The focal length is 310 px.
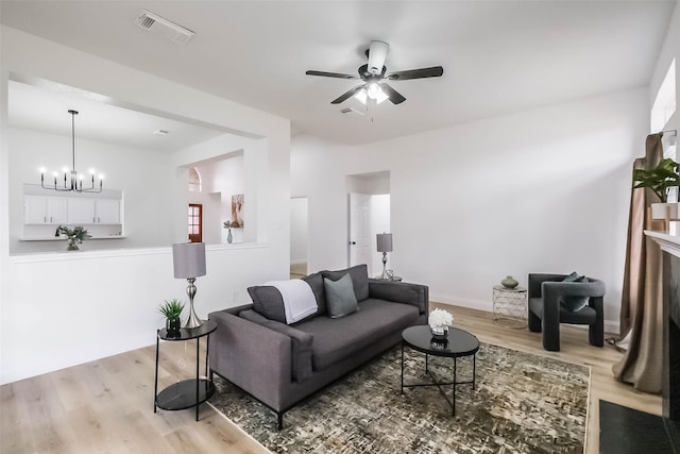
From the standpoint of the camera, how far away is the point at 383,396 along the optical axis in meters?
2.49

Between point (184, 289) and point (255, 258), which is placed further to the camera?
point (255, 258)

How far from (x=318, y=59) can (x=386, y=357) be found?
3.06 meters

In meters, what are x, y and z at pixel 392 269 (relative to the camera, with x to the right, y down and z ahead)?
(1.03, 0.83, 6.15)

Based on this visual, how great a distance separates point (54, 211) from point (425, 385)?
6.89 meters

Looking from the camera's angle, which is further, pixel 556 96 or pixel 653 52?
pixel 556 96

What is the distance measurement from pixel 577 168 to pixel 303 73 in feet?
12.3

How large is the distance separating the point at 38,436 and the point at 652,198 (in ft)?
17.4

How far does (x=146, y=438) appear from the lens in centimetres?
201

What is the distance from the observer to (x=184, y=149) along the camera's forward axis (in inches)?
267

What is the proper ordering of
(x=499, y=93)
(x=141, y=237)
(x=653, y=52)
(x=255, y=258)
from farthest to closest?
1. (x=141, y=237)
2. (x=255, y=258)
3. (x=499, y=93)
4. (x=653, y=52)

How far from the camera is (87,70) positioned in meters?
3.04

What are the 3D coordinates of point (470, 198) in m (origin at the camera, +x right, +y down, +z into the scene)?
(2.12, -0.47, 5.09)

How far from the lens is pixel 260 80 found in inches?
140

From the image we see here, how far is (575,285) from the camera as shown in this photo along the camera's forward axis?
131 inches

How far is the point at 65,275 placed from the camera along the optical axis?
300 centimetres

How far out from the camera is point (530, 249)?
14.9ft

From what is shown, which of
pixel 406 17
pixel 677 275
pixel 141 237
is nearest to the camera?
pixel 677 275

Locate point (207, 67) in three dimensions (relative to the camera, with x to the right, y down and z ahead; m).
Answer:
(-1.39, -1.67, 3.28)

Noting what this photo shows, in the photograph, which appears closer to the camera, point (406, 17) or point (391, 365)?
point (406, 17)

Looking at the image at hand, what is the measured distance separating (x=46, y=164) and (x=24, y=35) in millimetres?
3939

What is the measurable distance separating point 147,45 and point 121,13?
435 mm

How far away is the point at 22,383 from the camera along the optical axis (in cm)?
268
